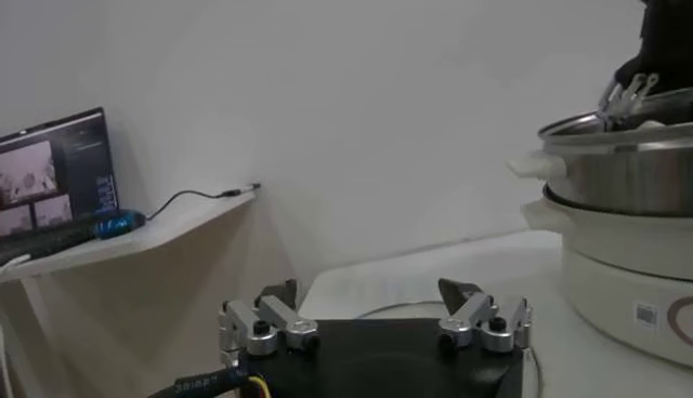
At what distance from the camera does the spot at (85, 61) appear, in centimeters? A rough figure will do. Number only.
76
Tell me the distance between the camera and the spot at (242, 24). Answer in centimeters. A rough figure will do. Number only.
70
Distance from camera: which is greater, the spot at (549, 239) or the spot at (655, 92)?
spot at (549, 239)
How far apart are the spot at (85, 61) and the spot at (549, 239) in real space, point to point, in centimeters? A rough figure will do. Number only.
101
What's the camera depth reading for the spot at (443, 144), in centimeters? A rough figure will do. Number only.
70
